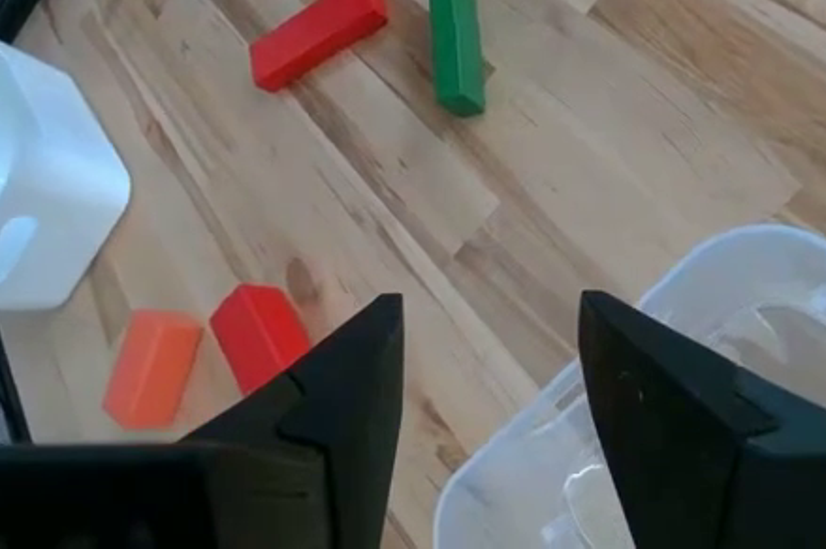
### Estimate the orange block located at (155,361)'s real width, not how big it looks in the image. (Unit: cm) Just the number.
4.0

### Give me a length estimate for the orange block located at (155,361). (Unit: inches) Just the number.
2.7

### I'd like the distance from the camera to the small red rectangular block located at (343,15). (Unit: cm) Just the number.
33.8

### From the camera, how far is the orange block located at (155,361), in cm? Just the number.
34.5

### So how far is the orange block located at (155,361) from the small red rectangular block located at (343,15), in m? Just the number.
0.222

